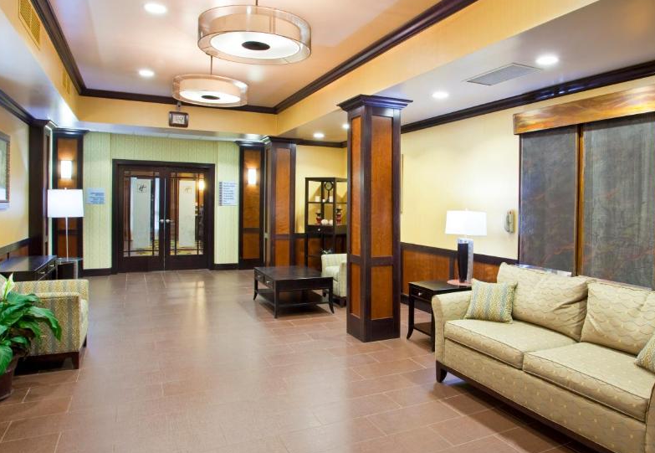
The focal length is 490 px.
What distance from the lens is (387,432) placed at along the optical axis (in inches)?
122

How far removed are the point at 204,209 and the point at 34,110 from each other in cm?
429

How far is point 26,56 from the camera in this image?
13.7 ft

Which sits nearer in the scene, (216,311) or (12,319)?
(12,319)

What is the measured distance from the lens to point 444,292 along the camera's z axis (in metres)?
4.89

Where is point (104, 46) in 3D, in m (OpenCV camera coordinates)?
(-2.38, -1.92, 5.49)

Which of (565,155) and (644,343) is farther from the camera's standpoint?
(565,155)

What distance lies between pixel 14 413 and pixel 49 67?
3.23 metres

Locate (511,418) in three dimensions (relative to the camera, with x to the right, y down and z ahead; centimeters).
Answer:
(129, 135, 327)

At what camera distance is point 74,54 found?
580 cm

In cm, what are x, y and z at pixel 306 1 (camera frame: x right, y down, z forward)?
(-16, -184, 406)

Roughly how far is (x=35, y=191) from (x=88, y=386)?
4.52 metres

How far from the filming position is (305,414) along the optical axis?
3.39 metres

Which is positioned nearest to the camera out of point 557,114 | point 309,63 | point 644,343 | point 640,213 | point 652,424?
point 652,424

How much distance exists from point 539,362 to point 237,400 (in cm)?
218

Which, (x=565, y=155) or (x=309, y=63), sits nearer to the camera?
(x=565, y=155)

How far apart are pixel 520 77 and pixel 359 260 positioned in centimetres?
245

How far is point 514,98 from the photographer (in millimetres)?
5108

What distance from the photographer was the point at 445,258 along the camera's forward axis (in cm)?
645

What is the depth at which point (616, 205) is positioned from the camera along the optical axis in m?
3.96

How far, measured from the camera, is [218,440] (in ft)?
9.97

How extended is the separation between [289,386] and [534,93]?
3700mm

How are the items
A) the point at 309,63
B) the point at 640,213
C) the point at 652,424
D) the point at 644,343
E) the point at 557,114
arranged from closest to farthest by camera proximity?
the point at 652,424, the point at 644,343, the point at 640,213, the point at 557,114, the point at 309,63
